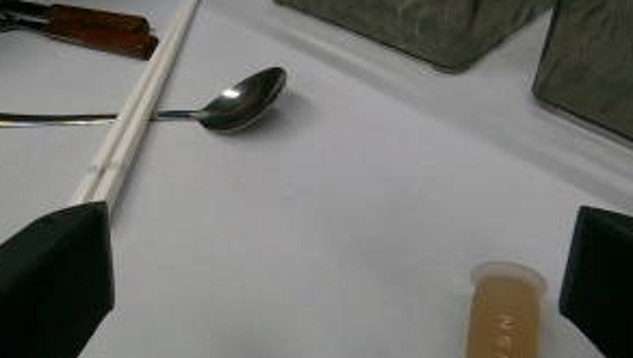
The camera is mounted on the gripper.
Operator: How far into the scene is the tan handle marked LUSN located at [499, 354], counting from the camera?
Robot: It's about 12.4 centimeters away.
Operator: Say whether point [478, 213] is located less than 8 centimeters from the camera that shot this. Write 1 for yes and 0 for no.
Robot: 0
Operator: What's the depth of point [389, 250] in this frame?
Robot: 16.6 centimeters.
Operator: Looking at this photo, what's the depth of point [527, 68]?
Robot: Roughly 22.8 centimeters from the viewpoint.
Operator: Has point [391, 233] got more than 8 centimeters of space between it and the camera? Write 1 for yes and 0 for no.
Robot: 1
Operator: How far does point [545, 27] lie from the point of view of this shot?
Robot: Its depth is about 25.0 centimeters.
